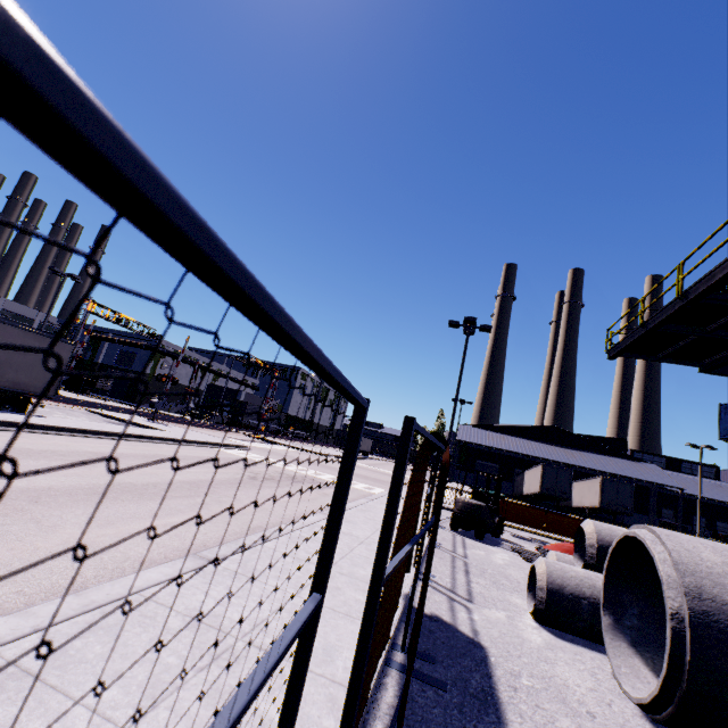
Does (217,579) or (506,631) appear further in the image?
(506,631)

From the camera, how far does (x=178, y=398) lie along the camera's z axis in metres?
63.7

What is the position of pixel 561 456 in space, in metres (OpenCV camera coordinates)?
(23.99, 11.27, 44.25)

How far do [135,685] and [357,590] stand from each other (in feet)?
10.3

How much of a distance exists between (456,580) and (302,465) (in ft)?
60.3

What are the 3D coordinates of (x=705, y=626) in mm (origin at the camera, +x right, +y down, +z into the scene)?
(3399, 2607, 3619)

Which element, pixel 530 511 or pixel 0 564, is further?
pixel 530 511

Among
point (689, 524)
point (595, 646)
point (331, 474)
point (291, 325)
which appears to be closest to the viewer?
point (291, 325)

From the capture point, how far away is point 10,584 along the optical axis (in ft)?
12.6

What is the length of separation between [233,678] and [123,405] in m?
54.5

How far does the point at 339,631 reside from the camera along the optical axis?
393cm

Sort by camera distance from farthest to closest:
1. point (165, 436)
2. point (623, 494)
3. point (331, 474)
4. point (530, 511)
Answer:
point (623, 494), point (331, 474), point (165, 436), point (530, 511)

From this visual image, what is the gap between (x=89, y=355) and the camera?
60.3 meters

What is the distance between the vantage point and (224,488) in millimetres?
11195

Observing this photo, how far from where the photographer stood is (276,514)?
952cm

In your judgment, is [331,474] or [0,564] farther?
[331,474]

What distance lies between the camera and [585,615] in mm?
5672

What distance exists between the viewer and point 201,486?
10750 millimetres

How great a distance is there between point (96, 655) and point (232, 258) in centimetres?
381

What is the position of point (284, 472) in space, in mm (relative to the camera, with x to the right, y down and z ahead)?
(-4038, 5549, 18594)

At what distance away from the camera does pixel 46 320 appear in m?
29.3

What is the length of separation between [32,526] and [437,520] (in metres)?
6.18

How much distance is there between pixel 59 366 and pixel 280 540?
7188 millimetres
